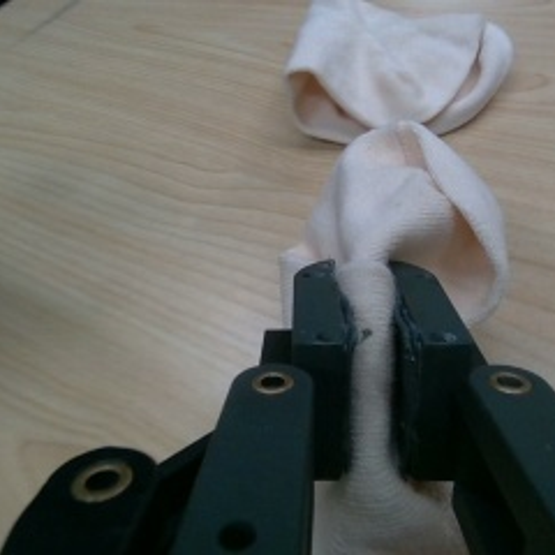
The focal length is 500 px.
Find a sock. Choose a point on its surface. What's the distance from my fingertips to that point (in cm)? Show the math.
Where the fingertips would meet: at (360, 306), depth ≈ 11.2 cm
Sock: at (387, 65), depth ≈ 20.5 cm
Ahead = object depth − fingertip depth = 20.5 − 11.2 = 9.3 cm
Right of the fingertips ≈ 1.8 cm
Down from the fingertips ≈ -9.3 cm
Straight-line distance = √(ahead² + right² + down²) = √(9.3² + 1.8² + (-9.3)²) = 13.3 cm
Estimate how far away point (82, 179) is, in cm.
24.0
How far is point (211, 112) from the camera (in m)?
0.250
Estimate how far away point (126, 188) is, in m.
0.229
